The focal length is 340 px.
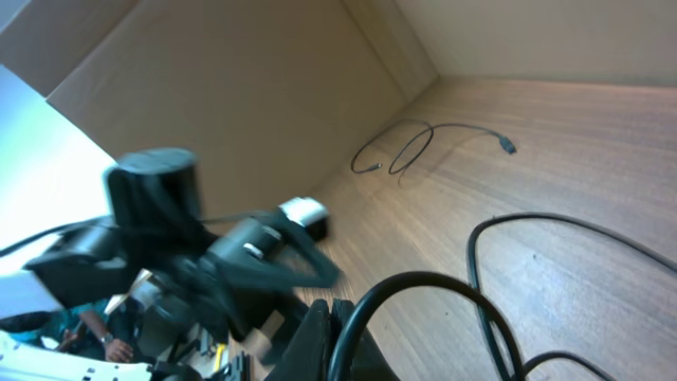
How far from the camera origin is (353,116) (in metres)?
0.932

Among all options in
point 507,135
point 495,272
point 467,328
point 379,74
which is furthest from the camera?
point 379,74

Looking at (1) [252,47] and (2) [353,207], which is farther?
(1) [252,47]

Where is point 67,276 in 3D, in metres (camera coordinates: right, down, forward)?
(-0.231, 0.075, 0.293)

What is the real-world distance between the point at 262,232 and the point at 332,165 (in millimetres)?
720

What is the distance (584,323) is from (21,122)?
286.9 centimetres

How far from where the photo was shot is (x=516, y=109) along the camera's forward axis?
0.611m

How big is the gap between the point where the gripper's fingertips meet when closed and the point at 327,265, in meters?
0.142

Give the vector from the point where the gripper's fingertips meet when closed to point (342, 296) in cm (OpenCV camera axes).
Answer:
(1.2, 14.4, 47.8)

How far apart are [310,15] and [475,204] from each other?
61.5cm

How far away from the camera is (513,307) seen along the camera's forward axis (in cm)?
37.3

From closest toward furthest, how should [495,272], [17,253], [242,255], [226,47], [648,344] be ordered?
[242,255] → [648,344] → [17,253] → [495,272] → [226,47]

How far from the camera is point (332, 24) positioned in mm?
852

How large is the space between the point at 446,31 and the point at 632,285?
0.616 metres

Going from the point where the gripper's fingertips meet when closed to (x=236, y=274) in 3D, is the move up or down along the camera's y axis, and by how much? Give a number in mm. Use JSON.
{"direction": "down", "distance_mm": 22}

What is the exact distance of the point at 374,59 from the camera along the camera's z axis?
896mm

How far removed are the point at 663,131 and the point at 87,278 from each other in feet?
2.051

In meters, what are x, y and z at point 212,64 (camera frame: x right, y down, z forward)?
(-0.301, -0.307, 0.836)

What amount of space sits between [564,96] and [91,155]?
2.593 metres

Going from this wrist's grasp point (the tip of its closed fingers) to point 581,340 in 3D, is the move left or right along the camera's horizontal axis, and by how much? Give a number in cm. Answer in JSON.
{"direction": "right", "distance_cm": 22.5}

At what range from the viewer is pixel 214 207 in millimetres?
946

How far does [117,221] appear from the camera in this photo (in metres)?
0.299

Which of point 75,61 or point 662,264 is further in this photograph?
point 75,61

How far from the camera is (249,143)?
90.8cm

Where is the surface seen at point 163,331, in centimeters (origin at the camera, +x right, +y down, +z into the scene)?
(-120.9, 100.2, 239.9)

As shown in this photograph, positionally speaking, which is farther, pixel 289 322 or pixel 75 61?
pixel 75 61

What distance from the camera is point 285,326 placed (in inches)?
12.39
